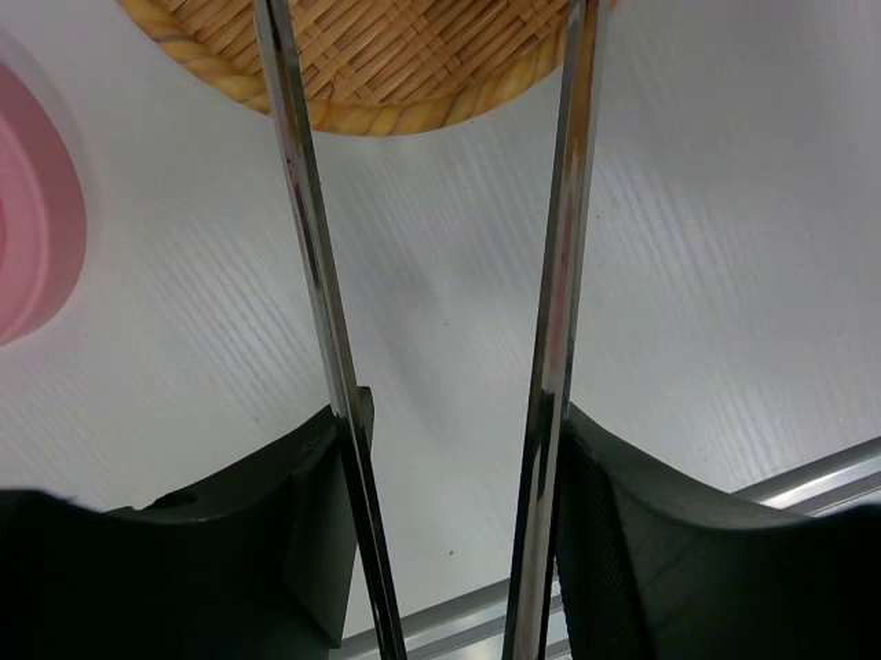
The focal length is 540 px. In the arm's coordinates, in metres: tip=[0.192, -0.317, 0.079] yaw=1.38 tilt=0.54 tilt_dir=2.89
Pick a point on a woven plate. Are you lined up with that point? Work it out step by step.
Woven plate: at (393, 68)
Going straight down, the gripper lands at: (446, 324)
Error right in the image ≈ -0.016 m
Error up in the image ≈ 0.090 m
Image right, in the arm's axes = (cos(yaw), sin(yaw)) = (cos(1.38), sin(1.38)) = (0.190, 0.982)
Image up, in the arm's axes = (-sin(yaw), cos(yaw)) = (-0.982, 0.190)
Move = error right × image right + error up × image up = -0.016 × (0.190, 0.982) + 0.090 × (-0.982, 0.190) = (-0.091, 0.001) m
Target = tip + move = (0.192, -0.317) + (-0.091, 0.001) = (0.101, -0.316) m
Distance to move = √((-0.091)² + 0.001²) = 0.091 m
Lined up (within 0.02 m)? 0.091 ≥ 0.02, so no
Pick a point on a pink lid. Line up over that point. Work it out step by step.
Pink lid: at (41, 195)
Going straight down, the gripper lands at: (446, 324)
Error right in the image ≈ -0.133 m
Error up in the image ≈ 0.053 m
Image right, in the arm's axes = (cos(yaw), sin(yaw)) = (cos(1.38), sin(1.38)) = (0.190, 0.982)
Image up, in the arm's axes = (-sin(yaw), cos(yaw)) = (-0.982, 0.190)
Move = error right × image right + error up × image up = -0.133 × (0.190, 0.982) + 0.053 × (-0.982, 0.190) = (-0.077, -0.121) m
Target = tip + move = (0.192, -0.317) + (-0.077, -0.121) = (0.115, -0.438) m
Distance to move = √((-0.077)² + (-0.121)²) = 0.143 m
Already lined up (within 0.02 m)? 0.143 ≥ 0.02, so no
